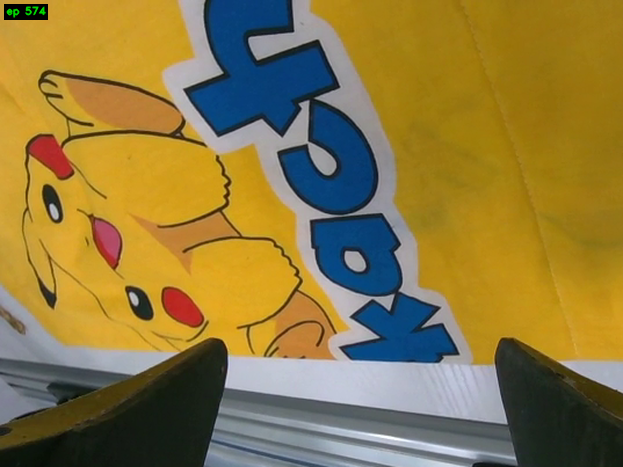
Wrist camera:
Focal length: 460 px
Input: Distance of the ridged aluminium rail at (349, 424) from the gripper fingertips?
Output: Approximately 20 centimetres.
